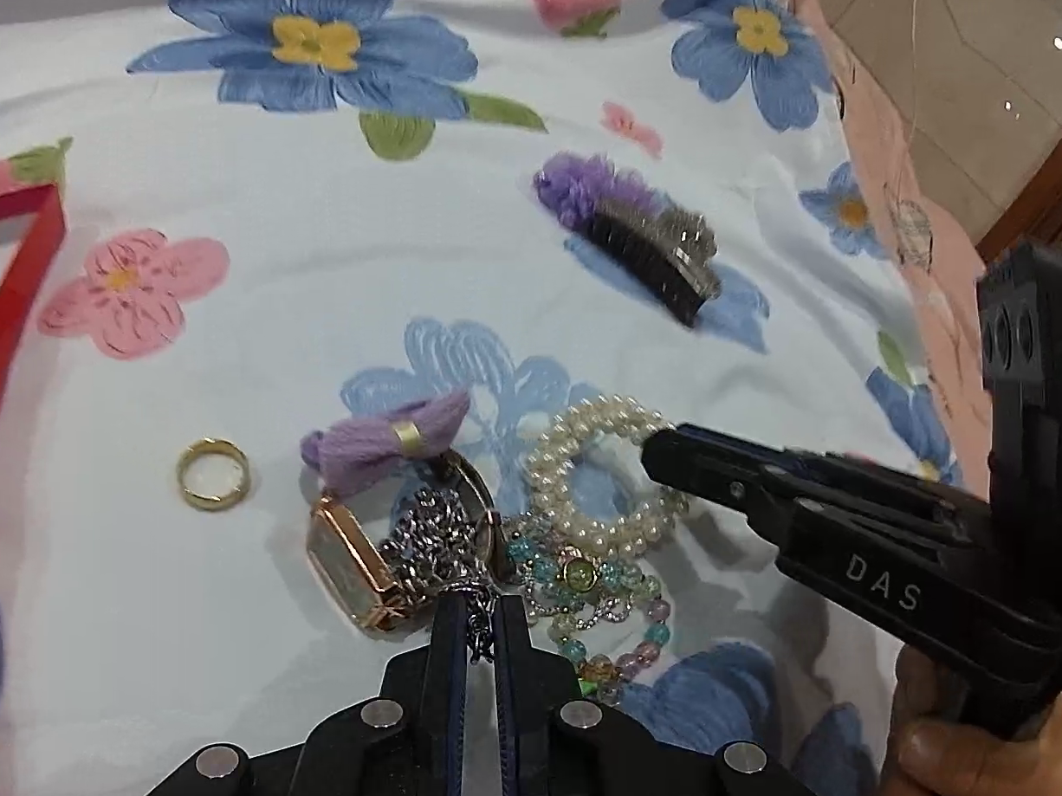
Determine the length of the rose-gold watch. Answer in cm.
4.0 cm
